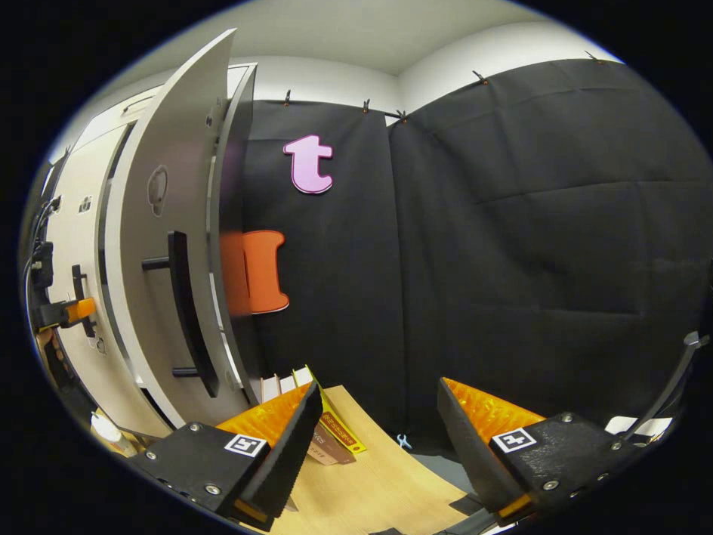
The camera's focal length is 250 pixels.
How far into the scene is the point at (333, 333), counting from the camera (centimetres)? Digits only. 100.8
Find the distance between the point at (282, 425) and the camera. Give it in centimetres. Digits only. 9.3
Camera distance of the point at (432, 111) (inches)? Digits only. 37.1
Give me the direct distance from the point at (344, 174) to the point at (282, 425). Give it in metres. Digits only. 1.096
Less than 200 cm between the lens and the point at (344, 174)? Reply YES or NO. YES
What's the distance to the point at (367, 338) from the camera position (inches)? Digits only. 43.0
